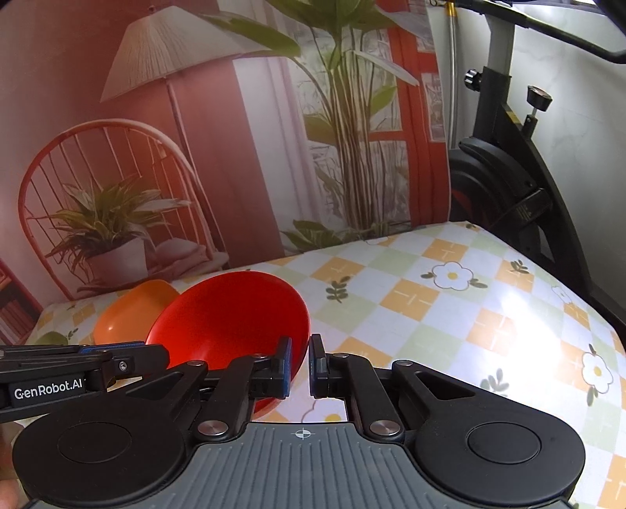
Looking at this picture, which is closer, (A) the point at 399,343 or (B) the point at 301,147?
(A) the point at 399,343

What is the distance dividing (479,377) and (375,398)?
0.237 m

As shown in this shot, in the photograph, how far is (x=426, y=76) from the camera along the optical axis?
442 mm

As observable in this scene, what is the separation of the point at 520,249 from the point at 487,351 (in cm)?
41.4

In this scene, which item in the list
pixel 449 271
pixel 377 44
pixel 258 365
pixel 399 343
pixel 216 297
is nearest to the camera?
pixel 258 365

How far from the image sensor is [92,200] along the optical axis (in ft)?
1.414

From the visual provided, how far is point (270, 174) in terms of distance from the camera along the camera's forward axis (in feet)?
1.682

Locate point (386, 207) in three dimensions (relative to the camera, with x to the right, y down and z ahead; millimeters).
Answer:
(183, -140, 595)

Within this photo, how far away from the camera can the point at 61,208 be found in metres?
0.413

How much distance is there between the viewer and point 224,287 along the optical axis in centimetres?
20.0

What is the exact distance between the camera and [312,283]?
0.400 m

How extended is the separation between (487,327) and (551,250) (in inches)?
14.82

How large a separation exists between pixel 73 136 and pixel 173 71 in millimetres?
207

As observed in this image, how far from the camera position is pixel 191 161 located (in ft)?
1.495

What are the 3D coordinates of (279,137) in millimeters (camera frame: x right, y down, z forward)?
(-37, -239, 475)

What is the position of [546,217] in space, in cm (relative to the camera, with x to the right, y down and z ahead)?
(50.5, -11.4, 43.2)

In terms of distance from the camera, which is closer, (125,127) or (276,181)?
(125,127)

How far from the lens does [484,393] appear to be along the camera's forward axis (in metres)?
0.063

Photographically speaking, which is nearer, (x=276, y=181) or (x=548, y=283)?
(x=548, y=283)

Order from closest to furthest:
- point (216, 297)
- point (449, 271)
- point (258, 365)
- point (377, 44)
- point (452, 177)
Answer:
1. point (258, 365)
2. point (216, 297)
3. point (449, 271)
4. point (377, 44)
5. point (452, 177)

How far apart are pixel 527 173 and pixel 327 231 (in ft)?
1.505

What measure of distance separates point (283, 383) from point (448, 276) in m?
0.326

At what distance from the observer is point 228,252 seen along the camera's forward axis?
588 mm
